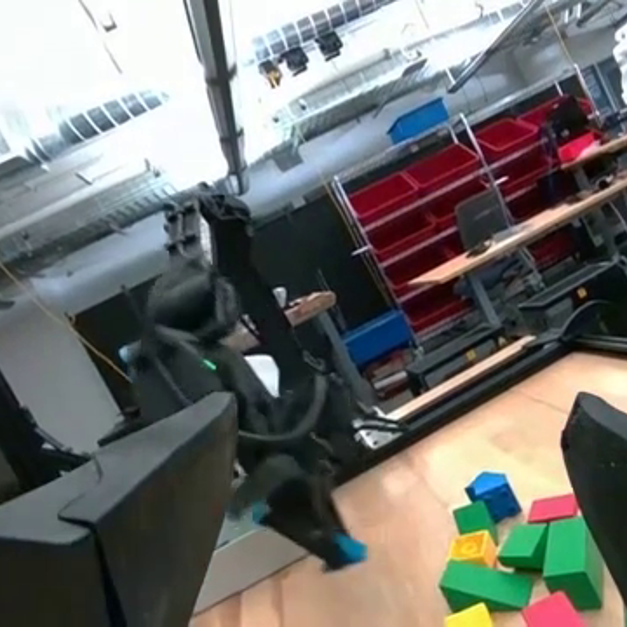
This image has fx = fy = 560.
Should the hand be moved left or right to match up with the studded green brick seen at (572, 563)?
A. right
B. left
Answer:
A. right
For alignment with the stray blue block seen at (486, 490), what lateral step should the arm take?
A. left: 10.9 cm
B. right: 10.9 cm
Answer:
B. right: 10.9 cm
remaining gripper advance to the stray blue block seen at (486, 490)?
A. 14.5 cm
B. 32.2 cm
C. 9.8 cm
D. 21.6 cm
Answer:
B. 32.2 cm
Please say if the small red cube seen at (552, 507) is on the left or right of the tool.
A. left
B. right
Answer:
B. right
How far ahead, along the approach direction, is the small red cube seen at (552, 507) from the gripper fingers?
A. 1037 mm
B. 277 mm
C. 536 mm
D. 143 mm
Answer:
B. 277 mm
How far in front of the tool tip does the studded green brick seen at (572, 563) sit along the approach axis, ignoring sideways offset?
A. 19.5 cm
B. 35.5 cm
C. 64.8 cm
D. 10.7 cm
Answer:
A. 19.5 cm
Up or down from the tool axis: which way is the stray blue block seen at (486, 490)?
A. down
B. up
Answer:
A. down
